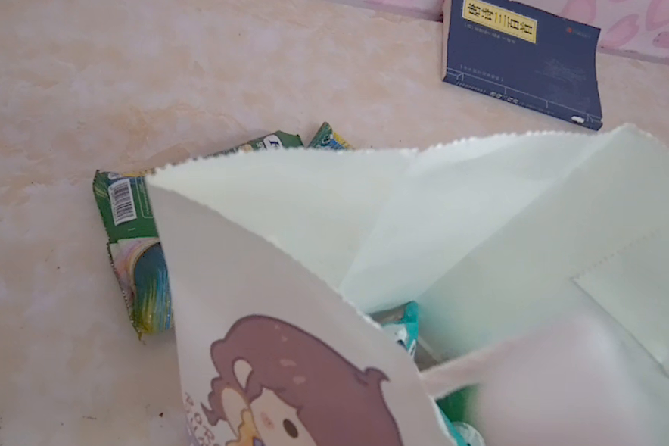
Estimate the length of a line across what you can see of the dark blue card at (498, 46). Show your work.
True size ≈ 18.9 cm
Opposite edges: (442, 29), (597, 78)
Size in the image = √((597 − 442)² + (78 − 29)²) = 163 px
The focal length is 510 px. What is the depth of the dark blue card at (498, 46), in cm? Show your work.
Depth = focal length × true size / size in the image = 510 × 18.9 / 163 = 59.1 cm
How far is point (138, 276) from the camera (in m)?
0.346
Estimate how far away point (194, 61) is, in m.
0.469
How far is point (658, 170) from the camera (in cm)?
13.3
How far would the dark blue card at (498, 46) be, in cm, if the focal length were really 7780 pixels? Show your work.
Depth = focal length × true size / size in the image = 7780 × 18.9 / 163 = 902.1 cm
